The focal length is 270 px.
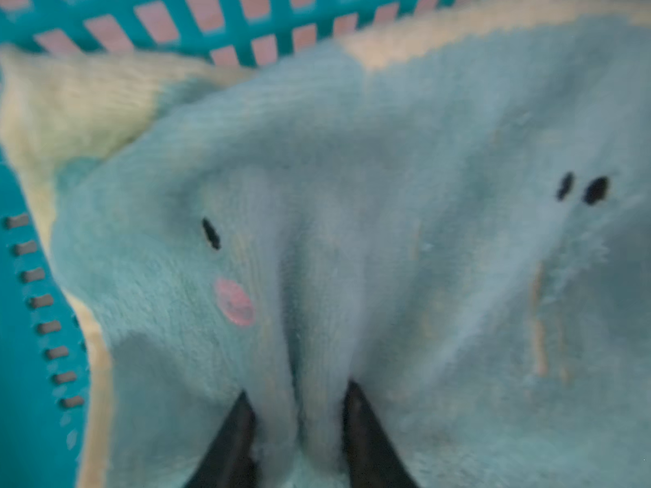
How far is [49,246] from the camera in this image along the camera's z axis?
0.07 metres

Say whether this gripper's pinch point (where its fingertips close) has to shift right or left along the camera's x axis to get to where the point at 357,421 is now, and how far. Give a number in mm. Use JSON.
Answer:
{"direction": "right", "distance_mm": 19}

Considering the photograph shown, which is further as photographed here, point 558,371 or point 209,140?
point 558,371

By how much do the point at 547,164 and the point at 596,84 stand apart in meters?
0.02

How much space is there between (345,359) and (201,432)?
0.05 m

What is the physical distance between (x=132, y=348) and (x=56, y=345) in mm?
27

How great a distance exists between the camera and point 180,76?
0.07 metres

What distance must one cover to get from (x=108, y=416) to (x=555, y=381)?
0.15 meters

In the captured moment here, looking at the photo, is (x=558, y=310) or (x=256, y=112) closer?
(x=256, y=112)

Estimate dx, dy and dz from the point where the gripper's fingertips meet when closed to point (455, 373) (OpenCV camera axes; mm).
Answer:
(55, -8, 6)

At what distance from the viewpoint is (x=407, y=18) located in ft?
0.24

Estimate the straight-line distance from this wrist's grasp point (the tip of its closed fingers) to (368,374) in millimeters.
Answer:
26

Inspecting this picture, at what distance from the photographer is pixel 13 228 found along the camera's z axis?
0.08m

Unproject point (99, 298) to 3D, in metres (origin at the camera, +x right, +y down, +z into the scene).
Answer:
(-0.072, 0.016, 0.080)

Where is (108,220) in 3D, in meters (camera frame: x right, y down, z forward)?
(-0.059, -0.006, 0.068)

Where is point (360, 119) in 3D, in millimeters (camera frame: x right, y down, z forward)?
(9, -31, 74)

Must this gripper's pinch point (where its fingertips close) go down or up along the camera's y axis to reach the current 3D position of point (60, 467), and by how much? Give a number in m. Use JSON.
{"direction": "down", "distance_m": 0.024}

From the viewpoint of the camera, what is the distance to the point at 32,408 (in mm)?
84

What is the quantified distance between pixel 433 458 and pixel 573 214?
0.282ft

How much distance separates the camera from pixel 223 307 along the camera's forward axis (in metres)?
0.08

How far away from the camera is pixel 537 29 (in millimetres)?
77

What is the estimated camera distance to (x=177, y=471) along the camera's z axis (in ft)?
0.26

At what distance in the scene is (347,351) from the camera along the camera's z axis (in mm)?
87

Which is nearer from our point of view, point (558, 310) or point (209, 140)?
point (209, 140)

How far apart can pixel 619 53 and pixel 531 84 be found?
0.076ft
